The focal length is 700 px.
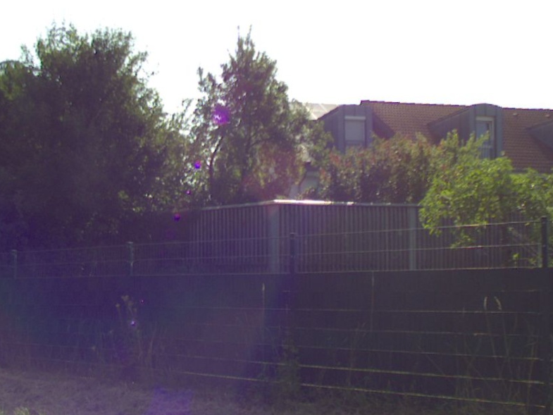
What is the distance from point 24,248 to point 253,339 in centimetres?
1032

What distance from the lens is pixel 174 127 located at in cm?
2135

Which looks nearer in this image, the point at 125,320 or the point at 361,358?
the point at 361,358

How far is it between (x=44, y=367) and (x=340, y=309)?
4765 millimetres

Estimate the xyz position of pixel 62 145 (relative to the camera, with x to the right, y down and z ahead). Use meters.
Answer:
(-5.90, -1.72, 19.00)

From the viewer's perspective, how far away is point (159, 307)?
8.93 m

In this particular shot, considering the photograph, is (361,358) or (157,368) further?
(157,368)

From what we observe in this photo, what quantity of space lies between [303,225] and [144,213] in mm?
4535

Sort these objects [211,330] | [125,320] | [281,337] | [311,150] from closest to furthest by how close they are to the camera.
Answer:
[281,337]
[211,330]
[125,320]
[311,150]

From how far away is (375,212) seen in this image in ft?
59.5

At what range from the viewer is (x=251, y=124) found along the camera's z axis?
20.2 meters

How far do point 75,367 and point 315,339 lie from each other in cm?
375

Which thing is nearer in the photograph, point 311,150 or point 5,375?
point 5,375

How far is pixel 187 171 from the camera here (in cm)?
2276

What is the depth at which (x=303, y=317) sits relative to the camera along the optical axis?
7.84 m

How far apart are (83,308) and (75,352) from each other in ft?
2.02

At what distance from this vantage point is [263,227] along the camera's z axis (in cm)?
1727

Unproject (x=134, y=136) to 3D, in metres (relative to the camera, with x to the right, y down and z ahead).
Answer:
(-3.81, -1.89, 18.83)

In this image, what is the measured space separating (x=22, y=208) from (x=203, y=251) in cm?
477

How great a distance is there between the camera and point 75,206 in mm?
17324

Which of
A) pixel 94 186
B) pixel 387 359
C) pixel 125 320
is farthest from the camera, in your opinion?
pixel 94 186

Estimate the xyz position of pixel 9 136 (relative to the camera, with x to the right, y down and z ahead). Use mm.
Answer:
(-6853, -1836, 17459)

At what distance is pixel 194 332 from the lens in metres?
8.57
